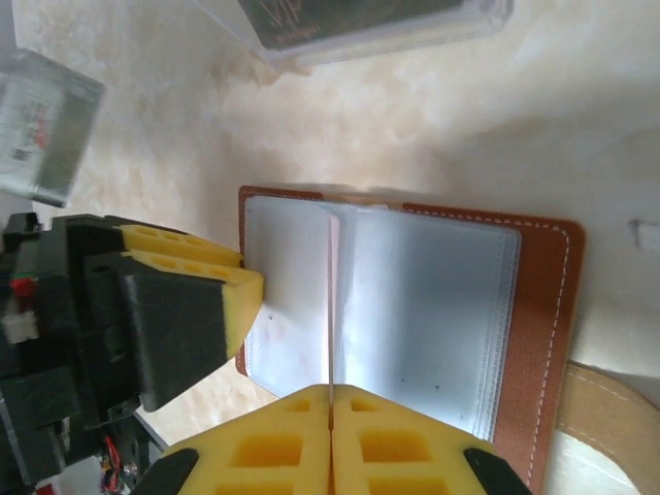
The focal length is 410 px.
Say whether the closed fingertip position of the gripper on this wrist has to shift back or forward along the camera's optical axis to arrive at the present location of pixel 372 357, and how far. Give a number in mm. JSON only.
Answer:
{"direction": "forward", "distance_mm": 58}

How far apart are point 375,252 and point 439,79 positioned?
0.063 meters

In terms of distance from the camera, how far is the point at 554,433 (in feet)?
0.401

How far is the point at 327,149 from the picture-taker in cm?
17.1

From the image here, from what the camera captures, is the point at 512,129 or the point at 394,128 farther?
the point at 394,128

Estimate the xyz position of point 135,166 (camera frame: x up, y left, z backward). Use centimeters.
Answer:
(6.5, 14.7, -30.5)

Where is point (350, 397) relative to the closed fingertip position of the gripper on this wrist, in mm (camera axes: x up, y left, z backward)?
(6, -3, 11)

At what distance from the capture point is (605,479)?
4.50 inches

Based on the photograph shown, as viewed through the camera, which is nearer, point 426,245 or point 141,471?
point 426,245

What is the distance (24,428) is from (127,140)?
0.792 feet

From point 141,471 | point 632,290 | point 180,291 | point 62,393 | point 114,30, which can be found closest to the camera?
point 632,290

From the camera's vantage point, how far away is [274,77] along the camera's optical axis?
188mm

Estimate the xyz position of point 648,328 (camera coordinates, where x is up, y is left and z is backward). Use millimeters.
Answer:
(-20, -82, -103)

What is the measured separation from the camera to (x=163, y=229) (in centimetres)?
20.3

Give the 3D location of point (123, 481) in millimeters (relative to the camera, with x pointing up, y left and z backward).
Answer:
(-223, 201, -390)

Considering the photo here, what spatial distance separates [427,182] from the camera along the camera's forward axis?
0.141m

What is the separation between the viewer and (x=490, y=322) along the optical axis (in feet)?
0.407

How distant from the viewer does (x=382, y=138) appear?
0.152 m

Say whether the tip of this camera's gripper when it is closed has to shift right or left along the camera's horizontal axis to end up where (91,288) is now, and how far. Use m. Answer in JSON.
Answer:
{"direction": "left", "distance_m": 0.080}

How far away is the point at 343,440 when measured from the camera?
0.066 meters

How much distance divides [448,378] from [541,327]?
3.5cm

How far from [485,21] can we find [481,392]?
0.114 meters

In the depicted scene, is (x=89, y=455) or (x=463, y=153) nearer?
(x=463, y=153)

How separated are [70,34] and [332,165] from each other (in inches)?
13.85

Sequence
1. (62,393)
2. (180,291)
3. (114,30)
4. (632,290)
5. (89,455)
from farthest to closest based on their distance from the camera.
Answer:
(89,455) > (114,30) > (180,291) > (62,393) > (632,290)

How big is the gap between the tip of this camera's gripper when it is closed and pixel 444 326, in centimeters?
5.4

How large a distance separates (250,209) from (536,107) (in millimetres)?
135
